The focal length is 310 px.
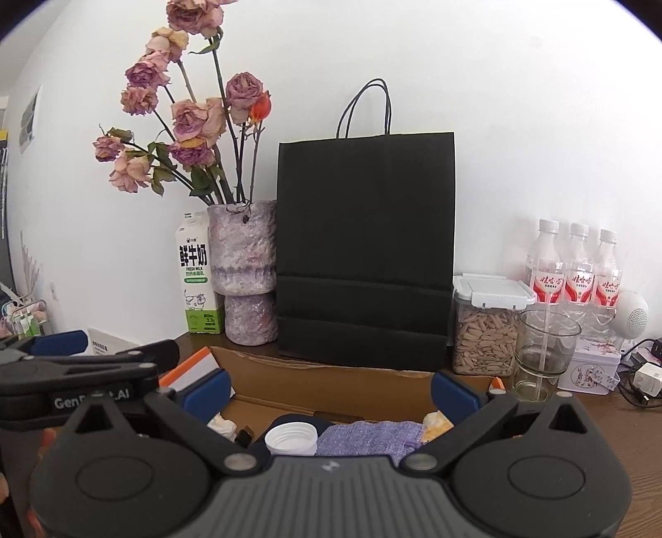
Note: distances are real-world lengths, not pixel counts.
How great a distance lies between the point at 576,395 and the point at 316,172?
1.609ft

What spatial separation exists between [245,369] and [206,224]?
0.987 ft

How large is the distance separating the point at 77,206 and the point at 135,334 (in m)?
0.546

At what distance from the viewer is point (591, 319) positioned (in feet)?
1.197

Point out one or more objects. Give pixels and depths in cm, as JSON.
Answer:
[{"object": "cardboard box", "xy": [331, 383], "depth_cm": 32.1}]

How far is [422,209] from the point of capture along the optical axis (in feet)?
1.177

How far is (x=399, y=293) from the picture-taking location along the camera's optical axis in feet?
1.321

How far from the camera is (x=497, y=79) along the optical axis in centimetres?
35.5

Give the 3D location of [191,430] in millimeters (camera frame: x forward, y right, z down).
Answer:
(66, -35, 32)

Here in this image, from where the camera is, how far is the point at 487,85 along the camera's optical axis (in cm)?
36.5

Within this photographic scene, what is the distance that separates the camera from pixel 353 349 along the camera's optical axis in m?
0.447

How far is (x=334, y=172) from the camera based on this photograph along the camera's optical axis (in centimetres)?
39.5

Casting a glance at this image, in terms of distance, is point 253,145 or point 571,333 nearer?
point 571,333

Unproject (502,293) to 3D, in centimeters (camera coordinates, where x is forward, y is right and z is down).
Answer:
(35.9, 22.2, -0.7)

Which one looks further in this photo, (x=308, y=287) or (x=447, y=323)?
(x=308, y=287)

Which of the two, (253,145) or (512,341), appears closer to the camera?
(512,341)

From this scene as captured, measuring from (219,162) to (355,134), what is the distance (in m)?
0.227

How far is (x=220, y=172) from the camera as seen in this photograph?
40.7 cm
